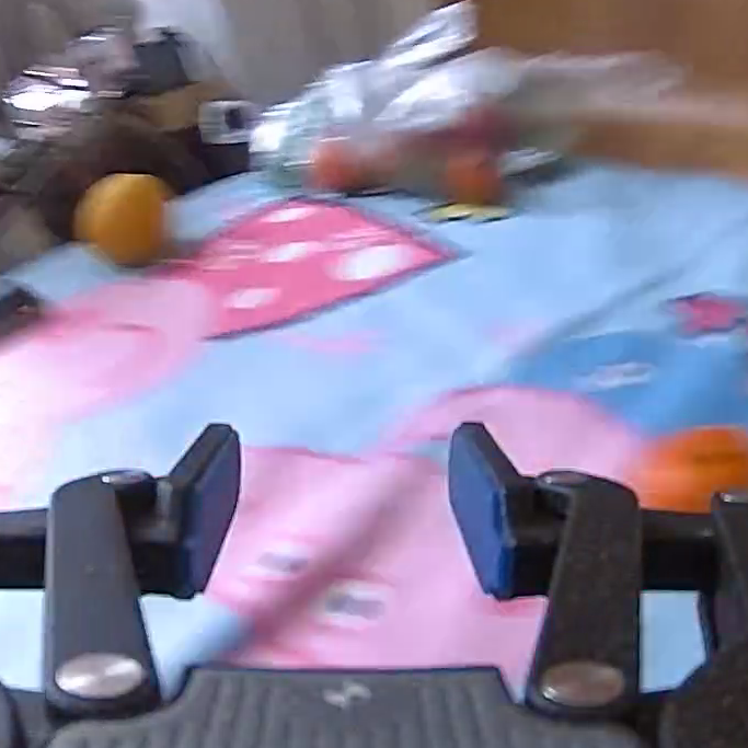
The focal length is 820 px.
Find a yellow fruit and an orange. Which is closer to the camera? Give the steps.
Yellow fruit: at (119, 216), depth ≈ 54.2 cm
Orange: at (686, 468), depth ≈ 19.7 cm
Compare the depths: 19.7 < 54.2
Closer: orange
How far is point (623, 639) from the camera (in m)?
0.061
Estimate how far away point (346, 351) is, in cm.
36.6
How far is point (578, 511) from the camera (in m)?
0.086
